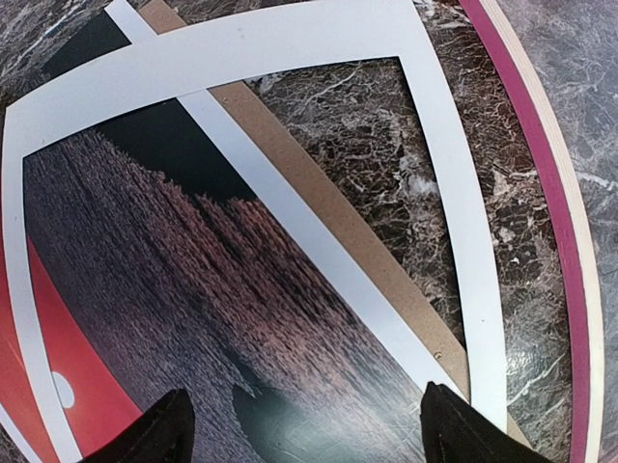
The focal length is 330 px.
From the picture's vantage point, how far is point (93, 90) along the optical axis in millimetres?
172

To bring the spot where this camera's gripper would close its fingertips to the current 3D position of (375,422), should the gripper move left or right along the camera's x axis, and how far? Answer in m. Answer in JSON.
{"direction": "right", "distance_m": 0.037}

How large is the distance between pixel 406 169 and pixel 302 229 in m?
0.063

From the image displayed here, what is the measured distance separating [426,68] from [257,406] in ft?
0.688

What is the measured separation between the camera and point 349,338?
0.158 m

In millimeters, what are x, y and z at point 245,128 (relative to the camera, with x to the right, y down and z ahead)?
(-29, -54, 166)

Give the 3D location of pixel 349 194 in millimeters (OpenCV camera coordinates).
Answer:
(24, -19, 166)

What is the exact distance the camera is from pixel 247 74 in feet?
0.553

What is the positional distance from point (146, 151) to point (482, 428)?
191 millimetres

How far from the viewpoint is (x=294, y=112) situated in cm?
16.8

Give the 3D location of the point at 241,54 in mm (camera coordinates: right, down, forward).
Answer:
(-34, -102, 170)

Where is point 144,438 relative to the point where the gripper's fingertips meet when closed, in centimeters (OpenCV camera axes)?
(-3.9, -0.5, -3.0)

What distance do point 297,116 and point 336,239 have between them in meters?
0.068

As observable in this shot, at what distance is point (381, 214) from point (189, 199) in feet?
0.324

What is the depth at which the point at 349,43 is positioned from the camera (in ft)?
0.555

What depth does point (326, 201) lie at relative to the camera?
0.530 feet

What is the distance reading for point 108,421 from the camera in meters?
0.160

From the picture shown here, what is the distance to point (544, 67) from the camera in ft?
0.547

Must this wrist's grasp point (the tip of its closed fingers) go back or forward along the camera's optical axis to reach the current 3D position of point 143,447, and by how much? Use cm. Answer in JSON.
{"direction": "back", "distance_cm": 3.3}

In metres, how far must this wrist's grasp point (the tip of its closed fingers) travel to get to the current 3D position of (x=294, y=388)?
0.070

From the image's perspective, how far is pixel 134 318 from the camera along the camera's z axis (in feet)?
0.534

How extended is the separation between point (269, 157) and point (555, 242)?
0.579 ft
